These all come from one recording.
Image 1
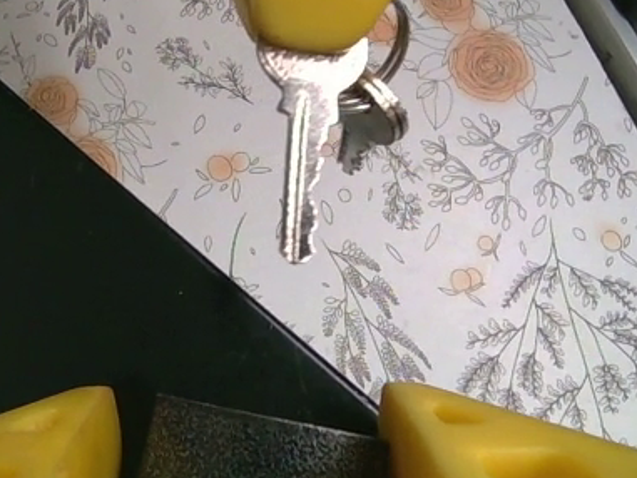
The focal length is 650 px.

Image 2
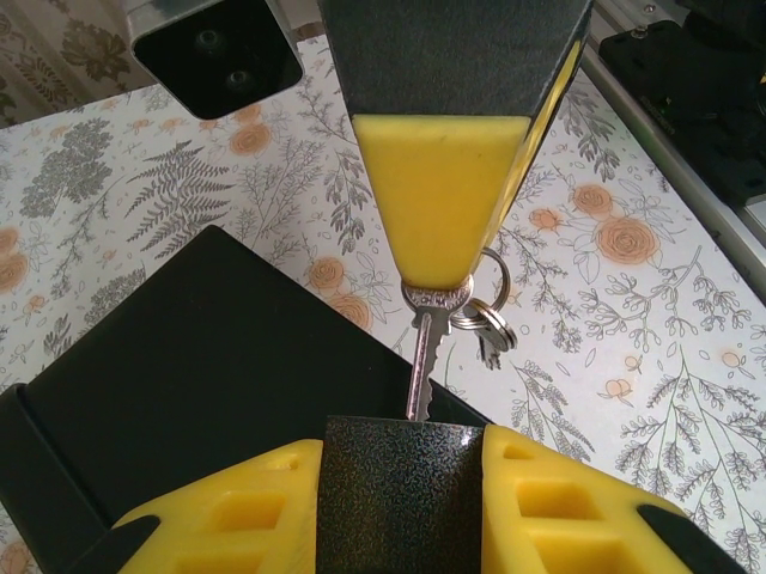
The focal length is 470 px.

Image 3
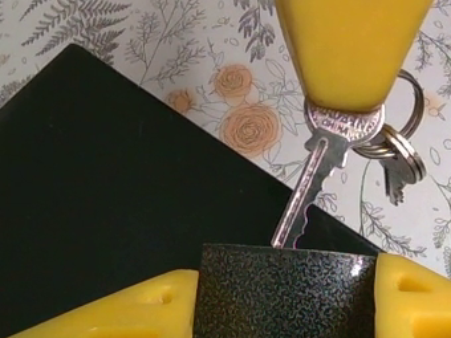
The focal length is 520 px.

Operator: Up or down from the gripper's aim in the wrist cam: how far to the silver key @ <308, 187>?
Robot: 0.5 inches up.
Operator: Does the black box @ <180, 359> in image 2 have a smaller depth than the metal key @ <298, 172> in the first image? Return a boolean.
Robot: False
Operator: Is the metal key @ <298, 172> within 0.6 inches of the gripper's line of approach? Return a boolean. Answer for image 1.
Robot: False
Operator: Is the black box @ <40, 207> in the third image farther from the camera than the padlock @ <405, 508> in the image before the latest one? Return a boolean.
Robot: True
